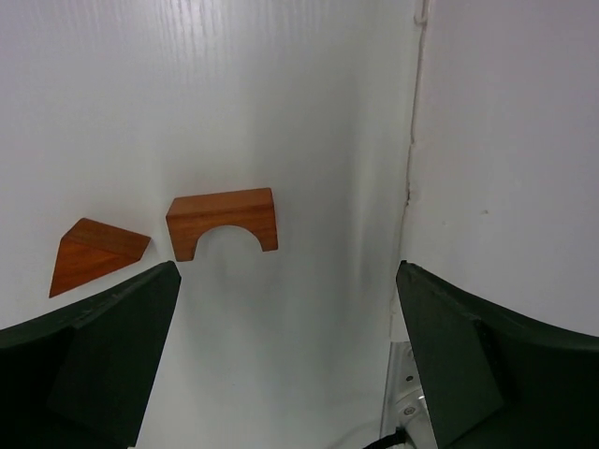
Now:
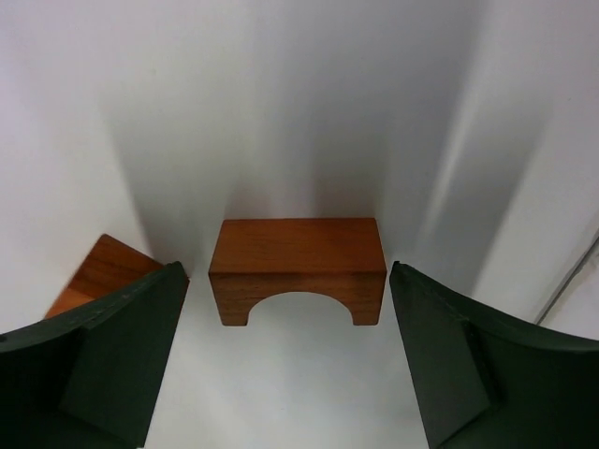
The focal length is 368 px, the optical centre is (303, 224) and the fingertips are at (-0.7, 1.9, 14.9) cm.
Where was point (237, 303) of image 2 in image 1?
[185, 239]
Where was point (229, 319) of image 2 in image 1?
[181, 254]
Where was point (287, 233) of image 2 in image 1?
[216, 198]
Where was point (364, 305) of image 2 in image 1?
[265, 232]
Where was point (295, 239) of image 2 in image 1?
[220, 200]
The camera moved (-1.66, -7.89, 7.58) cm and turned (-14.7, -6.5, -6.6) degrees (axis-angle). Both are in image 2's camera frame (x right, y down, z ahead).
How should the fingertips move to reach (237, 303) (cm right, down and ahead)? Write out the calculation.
Match in image 1: (185, 239)
Lens distortion: small
Without the rotation = (185, 239) rotated by (14.7, 6.5, 6.6) degrees = (232, 133)
Disparity in y = 133 - 303 = -170 px
Pixels from centre = 133 - 224 = -91 px
Depth = (focal length * move down - pixels from centre * move ahead) / disparity = (368 * (-7.89) - (-91) * 7.58) / (-170) = (-2903.52 - (-689.78)) / (-170) = -2213.74 / (-170) = 13.0 cm
Right of the camera = (x - centre x) * depth / focal length = (237 - 303) * 13.0 / 368 = -2.3 cm
Down from the camera = (y - centre y) * depth / focal length = (303 - 224) * 13.0 / 368 = 2.8 cm
From the fingertips = (right, down, depth) - fingertips = (-2.3, 2.8, 13.0) - (-0.7, 1.9, 14.9) = (-1.6, 0.9, -1.9) cm
Between the fingers? yes
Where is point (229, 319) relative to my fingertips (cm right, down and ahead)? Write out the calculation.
Match in image 1: (181, 254)
Lens distortion: small
Without the rotation = (181, 254) rotated by (14.7, 6.5, 6.6) degrees = (227, 148)
Disparity in y = 148 - 319 = -171 px
Pixels from centre = 148 - 224 = -76 px
Depth = (focal length * move down - pixels from centre * move ahead) / disparity = (368 * (-7.89) - (-76) * 7.58) / (-171) = (-2903.52 - (-576.08)) / (-171) = -2327.44 / (-171) = 13.6 cm
Right of the camera = (x - centre x) * depth / focal length = (229 - 303) * 13.6 / 368 = -2.7 cm
Down from the camera = (y - centre y) * depth / focal length = (319 - 224) * 13.6 / 368 = 3.5 cm
From the fingertips = (right, down, depth) - fingertips = (-2.7, 3.5, 13.6) - (-0.7, 1.9, 14.9) = (-2.0, 1.6, -1.3) cm
Between the fingers? maybe
